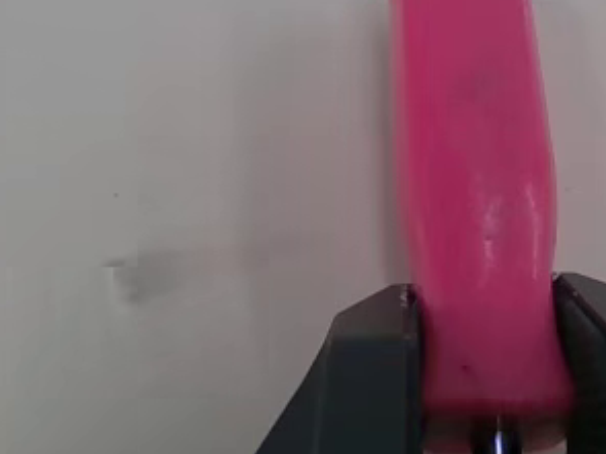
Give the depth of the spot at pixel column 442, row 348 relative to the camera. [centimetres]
approximately 8.4 cm
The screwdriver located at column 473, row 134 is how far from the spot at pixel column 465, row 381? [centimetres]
approximately 3.1 cm
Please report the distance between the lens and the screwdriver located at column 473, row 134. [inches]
approximately 3.8 in
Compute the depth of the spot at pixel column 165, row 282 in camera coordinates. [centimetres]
approximately 12.5 cm
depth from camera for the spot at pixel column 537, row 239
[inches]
approximately 3.5 in
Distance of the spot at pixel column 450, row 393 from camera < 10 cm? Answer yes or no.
yes
